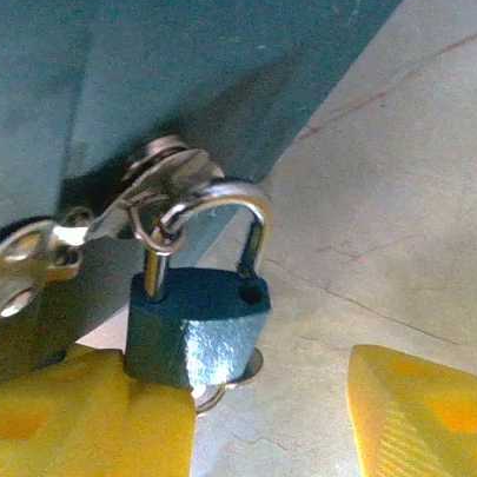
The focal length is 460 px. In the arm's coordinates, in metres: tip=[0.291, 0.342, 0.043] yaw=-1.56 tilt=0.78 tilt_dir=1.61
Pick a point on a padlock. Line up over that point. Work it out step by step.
Padlock: pixel (194, 318)
Where the gripper would land: (237, 370)
Error right in the image ≈ 0.001 m
Error up in the image ≈ 0.022 m
Image right, in the arm's axes = (cos(yaw), sin(yaw)) = (cos(-1.56), sin(-1.56)) = (0.011, -1.000)
Image up, in the arm's axes = (-sin(yaw), cos(yaw)) = (1.000, 0.011)
Move = error right · image right + error up · image up = 0.001 · (0.011, -1.000) + 0.022 · (1.000, 0.011) = (0.022, -0.001) m
New position = tip + move = (0.291, 0.342) + (0.022, -0.001) = (0.313, 0.341) m
Distance to move = √(0.022² + (-0.001)²) = 0.022 m
Already lined up (within 0.02 m)? 0.022 ≥ 0.02, so no
